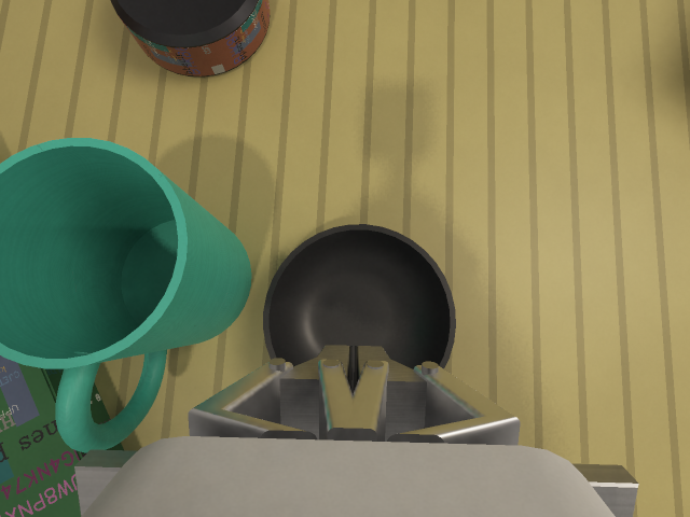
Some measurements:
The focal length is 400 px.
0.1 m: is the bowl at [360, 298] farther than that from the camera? Yes
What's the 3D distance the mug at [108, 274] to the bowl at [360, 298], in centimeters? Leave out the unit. 13.5
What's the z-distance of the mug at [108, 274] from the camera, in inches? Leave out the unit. 8.2
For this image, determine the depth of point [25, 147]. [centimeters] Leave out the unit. 23.4
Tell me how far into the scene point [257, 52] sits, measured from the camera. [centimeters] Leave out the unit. 24.8
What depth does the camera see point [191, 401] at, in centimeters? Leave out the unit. 21.6
